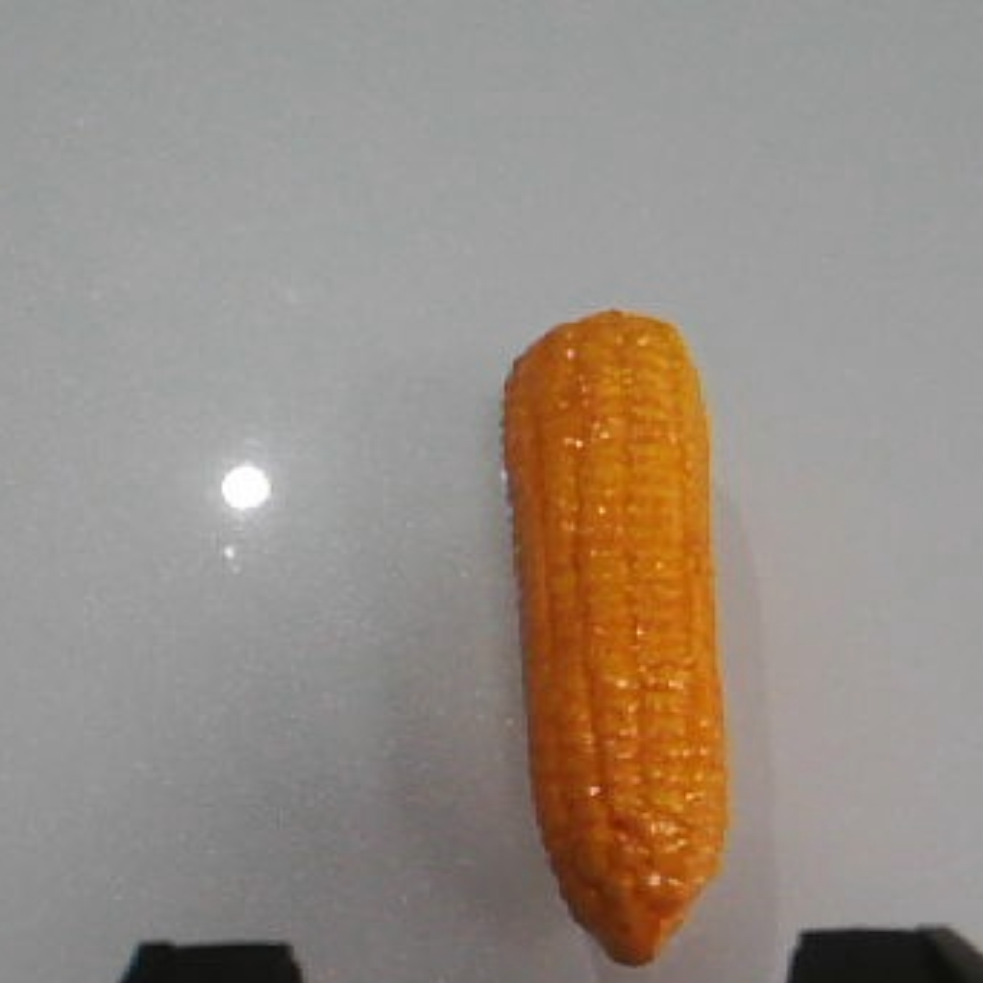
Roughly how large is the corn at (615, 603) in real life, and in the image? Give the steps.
Real size ≈ 13.2 cm
Opposite edges: (599, 315), (635, 963)
Size in the image = √((635 - 599)² + (963 - 315)²) = 649 px
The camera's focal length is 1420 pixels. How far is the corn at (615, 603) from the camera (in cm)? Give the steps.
Depth = focal length × real size / size in the image = 1420 × 13.2 / 649 = 28.9 cm
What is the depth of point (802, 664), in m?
0.310
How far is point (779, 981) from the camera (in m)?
0.284
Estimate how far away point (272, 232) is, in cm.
36.5
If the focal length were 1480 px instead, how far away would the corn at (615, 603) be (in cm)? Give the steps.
Depth = focal length × real size / size in the image = 1480 × 13.2 / 649 = 30.1 cm
